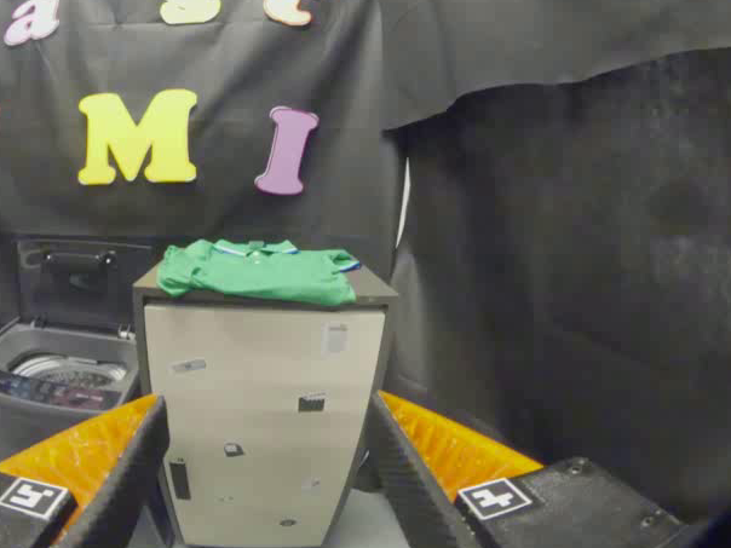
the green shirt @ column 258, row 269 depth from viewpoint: 60.7 cm
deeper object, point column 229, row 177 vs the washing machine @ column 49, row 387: point column 229, row 177
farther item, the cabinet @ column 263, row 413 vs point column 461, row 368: point column 461, row 368
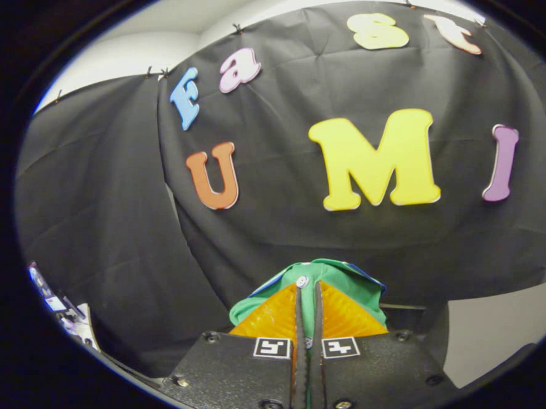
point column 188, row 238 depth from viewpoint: 102.7 cm
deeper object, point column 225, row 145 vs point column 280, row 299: point column 225, row 145
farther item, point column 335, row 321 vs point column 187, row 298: point column 187, row 298
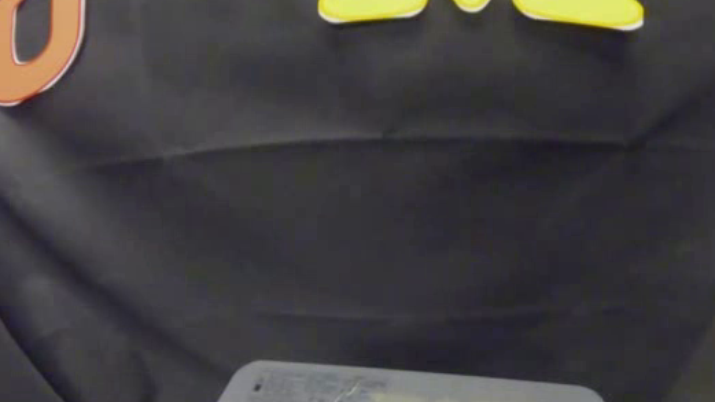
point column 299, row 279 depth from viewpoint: 64.9 cm
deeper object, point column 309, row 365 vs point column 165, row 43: point column 165, row 43
